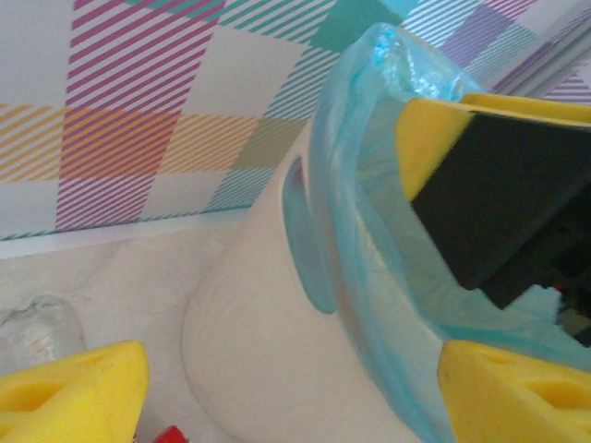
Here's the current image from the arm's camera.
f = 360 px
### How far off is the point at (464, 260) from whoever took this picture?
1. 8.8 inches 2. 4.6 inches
2

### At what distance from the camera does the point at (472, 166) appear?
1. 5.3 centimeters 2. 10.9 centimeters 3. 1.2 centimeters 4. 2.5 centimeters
2

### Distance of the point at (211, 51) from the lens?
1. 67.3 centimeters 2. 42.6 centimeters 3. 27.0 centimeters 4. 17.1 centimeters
3

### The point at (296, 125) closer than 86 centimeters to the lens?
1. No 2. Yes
2

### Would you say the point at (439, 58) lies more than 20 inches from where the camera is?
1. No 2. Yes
1

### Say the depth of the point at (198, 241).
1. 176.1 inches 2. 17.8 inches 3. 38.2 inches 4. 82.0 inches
2

